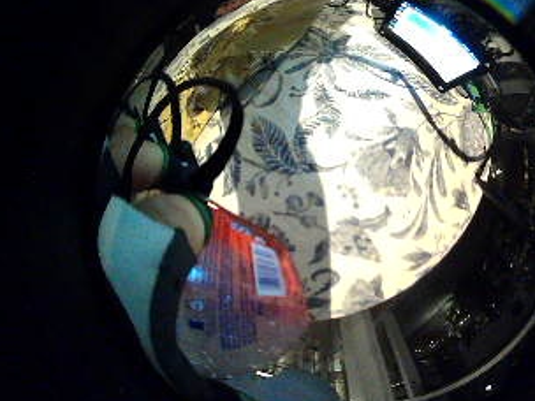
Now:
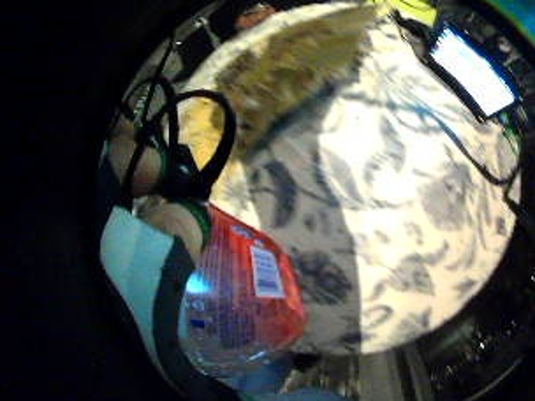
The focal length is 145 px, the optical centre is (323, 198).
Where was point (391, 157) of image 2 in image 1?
[324, 123]
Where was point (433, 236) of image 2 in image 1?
[372, 201]
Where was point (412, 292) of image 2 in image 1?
[356, 258]
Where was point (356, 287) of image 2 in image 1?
[298, 249]
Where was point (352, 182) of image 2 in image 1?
[287, 148]
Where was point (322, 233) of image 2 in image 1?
[262, 197]
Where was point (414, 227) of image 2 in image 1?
[349, 190]
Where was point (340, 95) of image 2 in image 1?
[282, 70]
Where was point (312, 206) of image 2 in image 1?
[252, 173]
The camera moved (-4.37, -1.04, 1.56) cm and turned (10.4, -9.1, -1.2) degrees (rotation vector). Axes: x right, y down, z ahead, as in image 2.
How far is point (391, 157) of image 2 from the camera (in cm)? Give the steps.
Match in image 1: (324, 123)
Lens distortion: too large to triangulate
Depth by eye ≈ 13.3 cm
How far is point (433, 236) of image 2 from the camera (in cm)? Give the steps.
Match in image 1: (372, 201)
Lens distortion: too large to triangulate
Depth by eye ≈ 12.5 cm
